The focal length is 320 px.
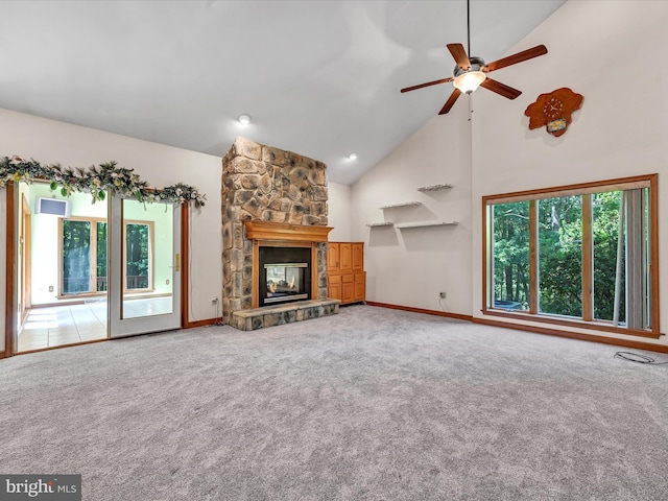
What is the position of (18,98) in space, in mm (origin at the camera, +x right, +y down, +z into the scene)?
(-3453, -1661, 3469)

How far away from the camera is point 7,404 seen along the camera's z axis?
2.44 meters

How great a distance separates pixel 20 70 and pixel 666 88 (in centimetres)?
698

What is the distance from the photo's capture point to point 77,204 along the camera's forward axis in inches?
302

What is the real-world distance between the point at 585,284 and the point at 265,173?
5060 mm

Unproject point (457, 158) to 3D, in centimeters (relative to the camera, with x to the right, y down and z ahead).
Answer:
(220, -165, 565)

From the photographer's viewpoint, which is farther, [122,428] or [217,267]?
[217,267]

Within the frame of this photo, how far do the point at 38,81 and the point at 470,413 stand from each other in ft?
16.8

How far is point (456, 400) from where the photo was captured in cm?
246

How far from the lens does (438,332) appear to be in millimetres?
4590

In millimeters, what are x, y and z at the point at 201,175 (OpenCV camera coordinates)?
(-2122, -1199, 5098)

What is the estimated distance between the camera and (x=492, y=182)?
5051 millimetres

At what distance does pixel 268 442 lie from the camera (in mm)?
1936

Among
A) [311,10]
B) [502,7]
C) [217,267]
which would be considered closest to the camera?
[311,10]

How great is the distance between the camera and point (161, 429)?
81.5 inches

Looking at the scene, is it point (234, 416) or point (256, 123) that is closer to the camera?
point (234, 416)

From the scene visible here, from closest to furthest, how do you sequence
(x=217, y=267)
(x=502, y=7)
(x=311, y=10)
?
(x=311, y=10)
(x=502, y=7)
(x=217, y=267)

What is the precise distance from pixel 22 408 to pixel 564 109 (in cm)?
661

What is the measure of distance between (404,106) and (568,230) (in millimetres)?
3170

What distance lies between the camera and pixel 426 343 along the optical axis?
158 inches

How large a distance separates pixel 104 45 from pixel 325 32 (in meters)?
2.29

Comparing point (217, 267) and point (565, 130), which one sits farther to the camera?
point (217, 267)

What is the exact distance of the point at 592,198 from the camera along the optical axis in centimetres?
436
